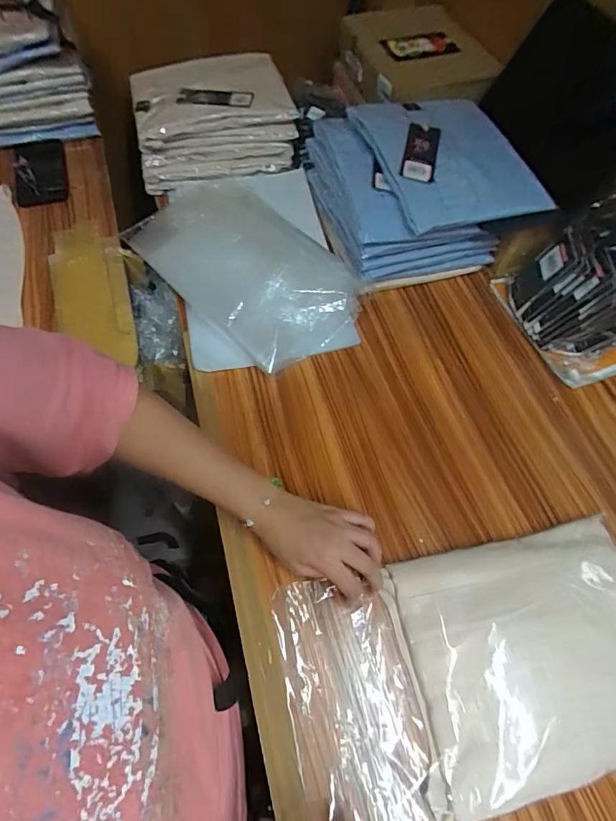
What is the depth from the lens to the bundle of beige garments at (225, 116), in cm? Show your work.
Edge pixels: (136, 137), (296, 107)
Actual span across the view ≈ 28.0 cm
Apparent span = √((296 − 136)² + (137 − 107)²) = 163 px
Focal length ≈ 450 px
Depth = focal length × actual span ÷ apparent span = 450 × 28.0 ÷ 163 = 77.3 cm
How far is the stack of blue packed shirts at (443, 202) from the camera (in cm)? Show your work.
Edge pixels: (311, 194), (549, 194)
Actual span across the view ≈ 36.1 cm
Apparent span = 549 − 311 = 238 px
Depth = focal length × actual span ÷ apparent span = 450 × 36.1 ÷ 238 = 68.3 cm
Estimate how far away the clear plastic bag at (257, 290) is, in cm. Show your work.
Edge pixels: (190, 186), (352, 346)
Actual span across the view ≈ 32.1 cm
Apparent span = √((352 − 190)² + (346 − 186)²) = 228 px
Depth = focal length × actual span ÷ apparent span = 450 × 32.1 ÷ 228 = 63.4 cm
